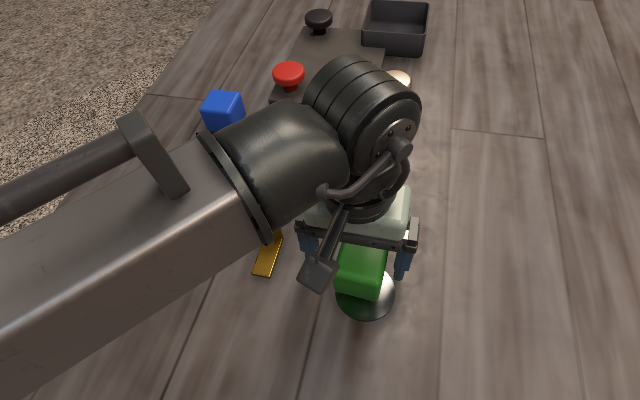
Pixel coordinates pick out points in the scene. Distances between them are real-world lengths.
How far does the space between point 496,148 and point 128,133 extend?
54.0cm

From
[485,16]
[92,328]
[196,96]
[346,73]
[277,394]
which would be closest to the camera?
[92,328]

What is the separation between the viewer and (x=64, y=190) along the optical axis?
0.16 meters

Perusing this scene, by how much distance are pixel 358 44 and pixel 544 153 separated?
1.272 feet

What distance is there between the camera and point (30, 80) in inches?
84.54

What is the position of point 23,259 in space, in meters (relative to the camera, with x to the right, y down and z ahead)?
(-0.149, 0.030, 0.187)

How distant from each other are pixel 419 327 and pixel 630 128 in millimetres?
475

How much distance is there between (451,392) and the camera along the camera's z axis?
0.38 meters

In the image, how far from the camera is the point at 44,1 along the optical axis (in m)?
2.73

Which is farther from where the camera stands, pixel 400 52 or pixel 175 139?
pixel 400 52

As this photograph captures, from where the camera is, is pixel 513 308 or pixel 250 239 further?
pixel 513 308

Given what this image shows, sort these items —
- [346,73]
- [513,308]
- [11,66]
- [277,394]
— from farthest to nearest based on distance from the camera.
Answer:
[11,66] > [513,308] > [277,394] > [346,73]

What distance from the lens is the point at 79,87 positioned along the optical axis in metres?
2.08

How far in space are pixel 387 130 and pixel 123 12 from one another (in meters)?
2.99

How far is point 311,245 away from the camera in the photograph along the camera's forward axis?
412mm

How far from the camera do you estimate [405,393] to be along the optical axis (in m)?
0.38

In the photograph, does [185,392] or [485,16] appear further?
[485,16]

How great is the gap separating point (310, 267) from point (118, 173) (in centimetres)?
44.7

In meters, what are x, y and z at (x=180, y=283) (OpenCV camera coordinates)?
(-0.082, 0.049, 0.218)

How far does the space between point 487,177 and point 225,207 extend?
45.0cm

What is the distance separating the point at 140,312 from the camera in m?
0.21

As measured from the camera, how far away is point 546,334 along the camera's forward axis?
16.01 inches

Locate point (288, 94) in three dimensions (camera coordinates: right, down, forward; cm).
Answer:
(-5.5, -18.4, 64.6)
